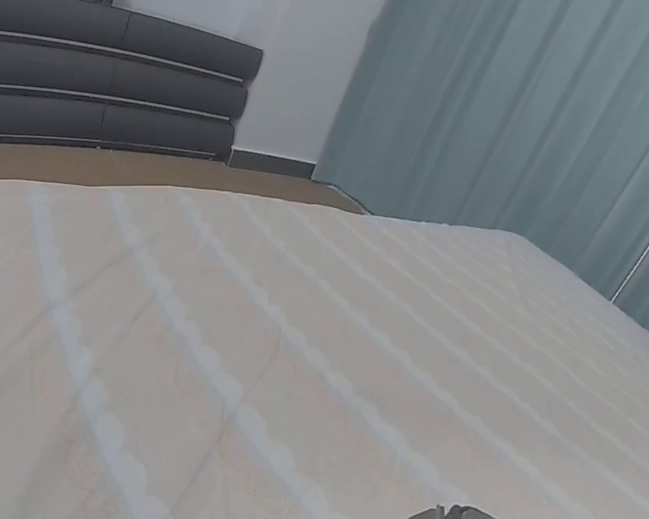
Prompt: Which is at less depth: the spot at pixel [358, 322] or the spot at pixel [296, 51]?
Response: The spot at pixel [358, 322]

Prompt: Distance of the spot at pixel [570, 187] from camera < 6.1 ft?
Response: Yes

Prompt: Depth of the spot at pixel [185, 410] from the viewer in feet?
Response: Approximately 0.8 ft

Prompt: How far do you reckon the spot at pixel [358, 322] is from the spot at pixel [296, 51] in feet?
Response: Approximately 6.0 ft

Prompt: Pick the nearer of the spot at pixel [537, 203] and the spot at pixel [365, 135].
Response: The spot at pixel [537, 203]

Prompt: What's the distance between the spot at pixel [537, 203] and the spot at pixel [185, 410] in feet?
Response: Approximately 4.7 ft

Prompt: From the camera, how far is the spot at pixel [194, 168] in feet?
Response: Approximately 5.9 ft

